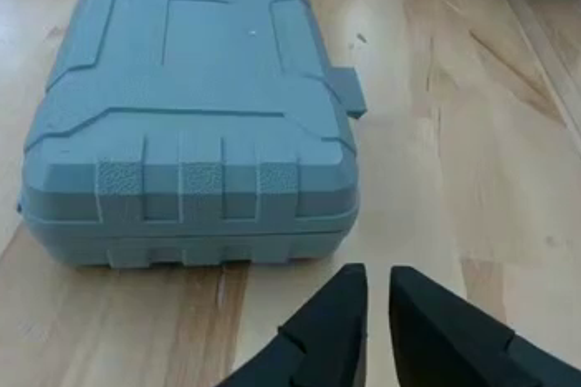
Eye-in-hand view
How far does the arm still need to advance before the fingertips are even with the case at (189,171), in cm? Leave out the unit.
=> 7.6
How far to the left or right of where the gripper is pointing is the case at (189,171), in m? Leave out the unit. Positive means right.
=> -0.061
